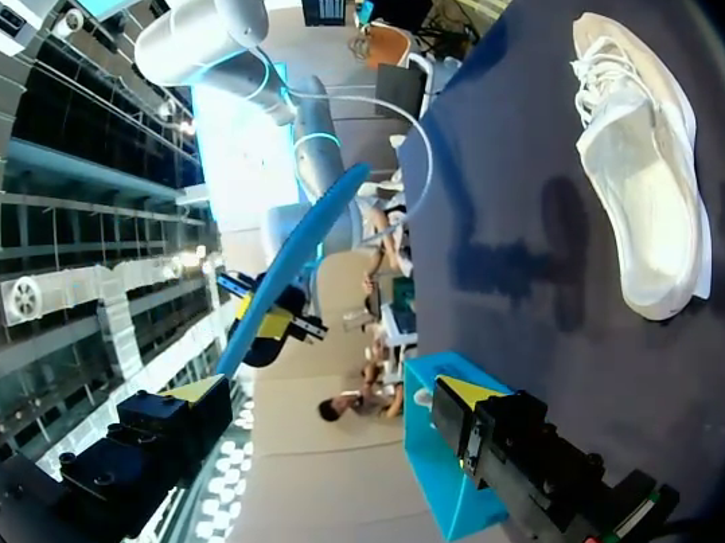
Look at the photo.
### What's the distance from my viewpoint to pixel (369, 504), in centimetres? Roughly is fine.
150 cm

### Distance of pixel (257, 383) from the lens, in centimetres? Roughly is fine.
257 cm

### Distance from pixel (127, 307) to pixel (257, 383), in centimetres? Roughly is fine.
296 cm

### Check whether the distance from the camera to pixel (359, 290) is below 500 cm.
yes

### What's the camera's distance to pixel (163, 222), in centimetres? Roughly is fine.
506 cm

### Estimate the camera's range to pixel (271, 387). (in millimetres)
2569 mm

